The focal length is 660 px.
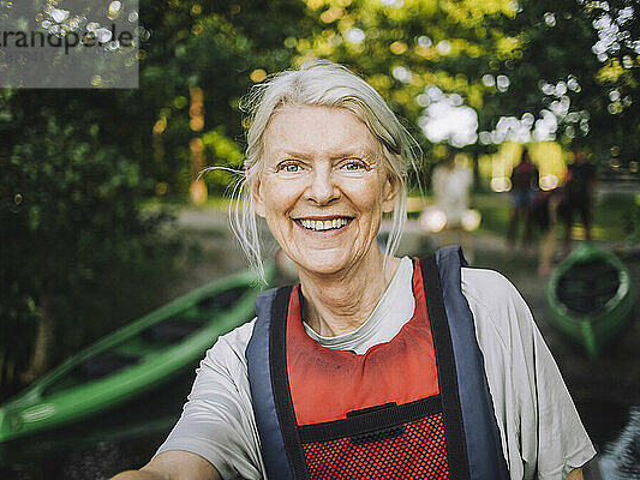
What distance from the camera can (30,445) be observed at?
185 inches

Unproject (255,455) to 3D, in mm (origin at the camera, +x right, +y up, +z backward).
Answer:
(-154, -512, -1574)

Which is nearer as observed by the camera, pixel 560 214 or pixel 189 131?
pixel 189 131

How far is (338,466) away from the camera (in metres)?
1.51

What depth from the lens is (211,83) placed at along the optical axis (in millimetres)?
5513

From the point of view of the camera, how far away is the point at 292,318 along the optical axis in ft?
5.37

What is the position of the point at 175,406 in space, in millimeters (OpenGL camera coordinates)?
(-1182, -1364, -5438)

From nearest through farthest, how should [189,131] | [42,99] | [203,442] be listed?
[203,442] → [42,99] → [189,131]

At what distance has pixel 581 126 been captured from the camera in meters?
3.43

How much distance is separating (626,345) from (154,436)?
13.5ft

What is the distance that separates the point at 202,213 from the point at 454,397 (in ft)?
27.7

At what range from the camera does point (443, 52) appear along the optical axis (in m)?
8.12

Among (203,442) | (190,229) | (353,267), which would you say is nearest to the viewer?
(203,442)

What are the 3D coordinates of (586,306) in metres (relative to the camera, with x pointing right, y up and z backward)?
(2.48, -0.62, -6.17)

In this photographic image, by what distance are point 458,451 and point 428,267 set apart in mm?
427

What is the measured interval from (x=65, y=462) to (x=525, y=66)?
376cm

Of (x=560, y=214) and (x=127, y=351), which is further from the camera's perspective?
(x=560, y=214)

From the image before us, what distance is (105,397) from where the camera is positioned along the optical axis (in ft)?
17.0

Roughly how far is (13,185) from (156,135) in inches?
59.2

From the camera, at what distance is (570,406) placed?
58.3 inches

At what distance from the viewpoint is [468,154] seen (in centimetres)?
727

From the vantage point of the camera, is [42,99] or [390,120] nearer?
[390,120]

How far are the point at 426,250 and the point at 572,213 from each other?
1.94 meters
